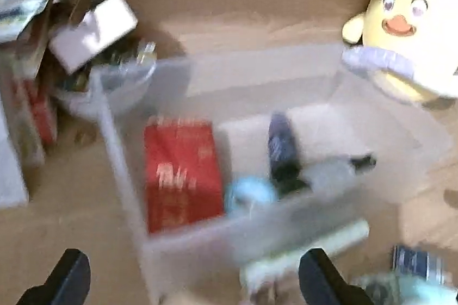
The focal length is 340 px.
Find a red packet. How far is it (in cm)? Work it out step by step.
Pixel: (184, 181)
Edge pixels: (146, 176), (220, 172)
Size in pixels = √((220 − 146)² + (176 − 172)²) = 74 px
Actual size ≈ 5.7 cm
Depth = focal length × actual size / size in pixels = 340 × 5.7 / 74 = 26.2 cm
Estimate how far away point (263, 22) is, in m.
0.384
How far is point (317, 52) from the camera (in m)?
0.309
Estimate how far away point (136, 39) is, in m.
0.314
